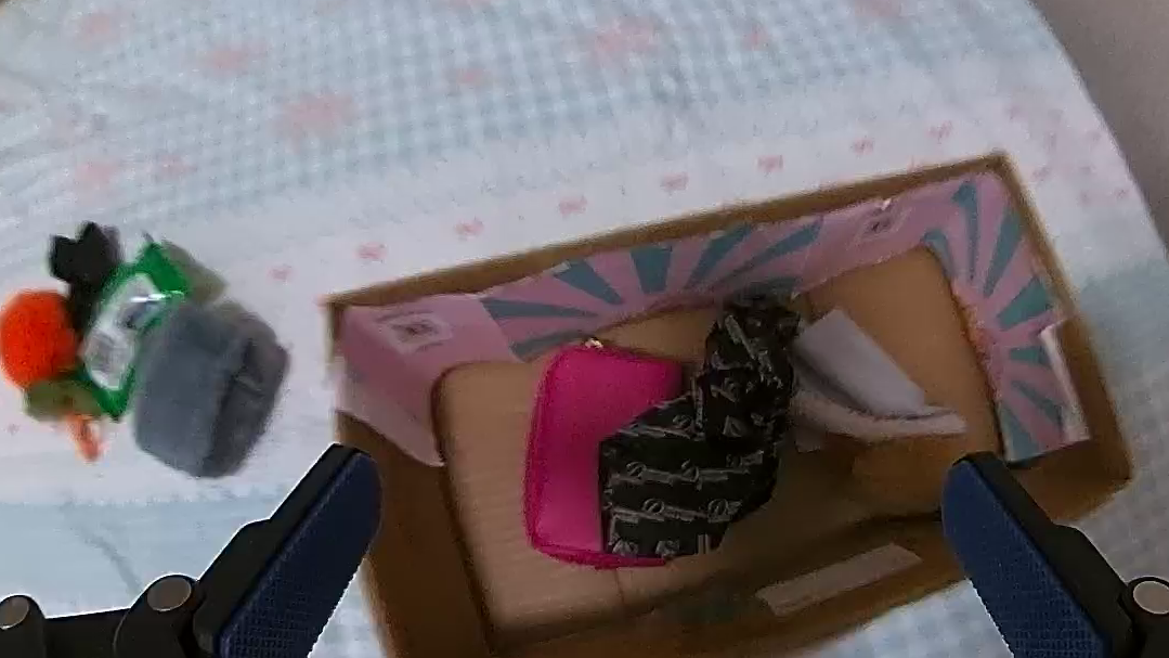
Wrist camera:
**Question:** How far would I have to move to get from the pink pouch at x=595, y=389 to the cardboard box at x=486, y=624 in a straight line? Roughly is fine.
**Answer:** Somewhere around 13 cm.

**Question:** How distant is the grey fabric roll at x=209, y=365 from the black printed cloth at x=697, y=459? Roughly is fine.
**Answer:** Estimated: 25 cm.

**Question:** Please report the distance between the lens and the black printed cloth at x=697, y=459. Roughly is fine.
**Answer:** About 27 cm.

**Question:** I'd like the real length of the black printed cloth at x=697, y=459, please. Roughly is fine.
**Answer:** It measures roughly 11 cm.

